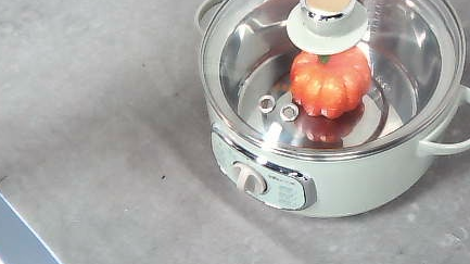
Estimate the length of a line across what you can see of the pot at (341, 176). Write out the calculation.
Physical size ≈ 23.6 cm
Edge pixels: (211, 126), (466, 40)
Apparent size = √((466 − 211)² + (126 − 40)²) = 269 px
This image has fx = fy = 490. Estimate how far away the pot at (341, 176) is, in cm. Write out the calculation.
Distance from the camera = focal length × physical size ÷ apparent size = 490 × 23.6 ÷ 269 = 43.0 cm
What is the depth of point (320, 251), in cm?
51.2
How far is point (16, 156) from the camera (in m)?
0.630
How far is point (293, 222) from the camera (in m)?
0.532
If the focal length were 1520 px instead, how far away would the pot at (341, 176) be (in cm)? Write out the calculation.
Distance from the camera = focal length × physical size ÷ apparent size = 1520 × 23.6 ÷ 269 = 133.4 cm
